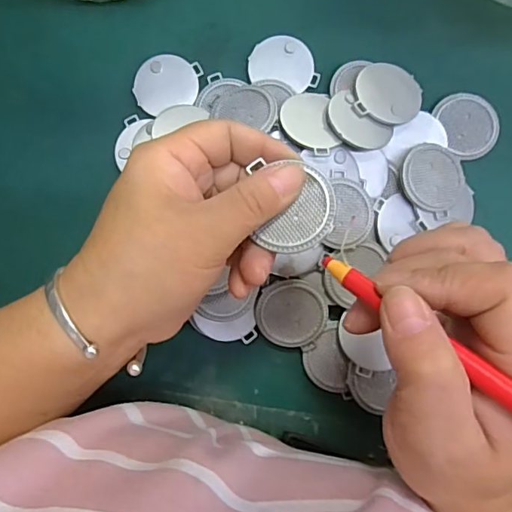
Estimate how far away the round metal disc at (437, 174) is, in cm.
29.7
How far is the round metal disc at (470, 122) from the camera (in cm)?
30.5
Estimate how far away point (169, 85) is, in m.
0.313
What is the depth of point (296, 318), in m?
0.288
